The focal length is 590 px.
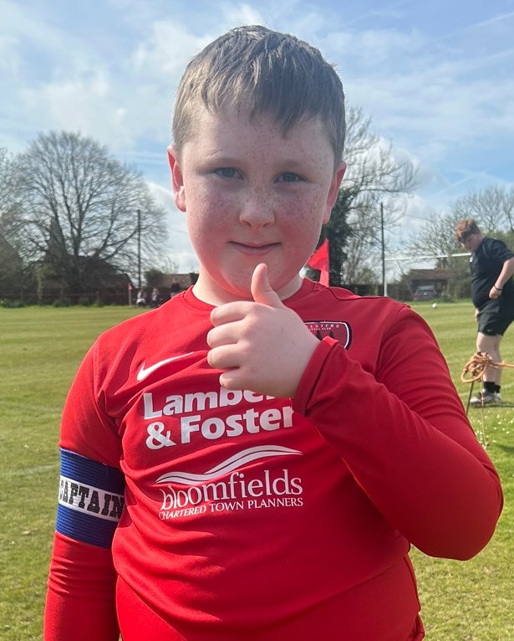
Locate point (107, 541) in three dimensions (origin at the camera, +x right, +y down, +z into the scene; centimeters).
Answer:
(-32, 47, 128)

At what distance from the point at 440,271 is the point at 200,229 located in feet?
143

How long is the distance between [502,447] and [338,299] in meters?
4.10

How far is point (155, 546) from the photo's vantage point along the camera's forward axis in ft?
3.53

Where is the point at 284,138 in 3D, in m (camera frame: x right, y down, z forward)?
(0.05, -0.31, 1.03)

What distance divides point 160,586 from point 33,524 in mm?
2832

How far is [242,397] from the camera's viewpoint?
1094mm

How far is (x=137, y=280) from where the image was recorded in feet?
160

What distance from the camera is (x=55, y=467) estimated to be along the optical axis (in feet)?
14.9

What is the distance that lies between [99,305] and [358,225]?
791 inches

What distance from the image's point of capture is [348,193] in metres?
36.4

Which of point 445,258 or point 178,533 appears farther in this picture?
point 445,258

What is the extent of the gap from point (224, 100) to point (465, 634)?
2.27m

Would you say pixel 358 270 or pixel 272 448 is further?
pixel 358 270

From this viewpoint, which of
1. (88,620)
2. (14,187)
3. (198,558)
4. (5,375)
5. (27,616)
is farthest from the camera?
(14,187)

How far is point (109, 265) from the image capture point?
48.2 m

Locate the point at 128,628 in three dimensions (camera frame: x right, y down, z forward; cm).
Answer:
(-24, 57, 110)

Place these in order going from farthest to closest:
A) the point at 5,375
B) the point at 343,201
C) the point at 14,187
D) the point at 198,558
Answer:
the point at 14,187 > the point at 343,201 > the point at 5,375 > the point at 198,558

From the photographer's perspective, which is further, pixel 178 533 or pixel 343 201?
pixel 343 201

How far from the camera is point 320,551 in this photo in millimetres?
979

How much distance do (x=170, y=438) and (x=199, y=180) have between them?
18.7 inches

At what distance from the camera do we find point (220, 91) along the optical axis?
1061mm

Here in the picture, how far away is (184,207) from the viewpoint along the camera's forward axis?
116 cm
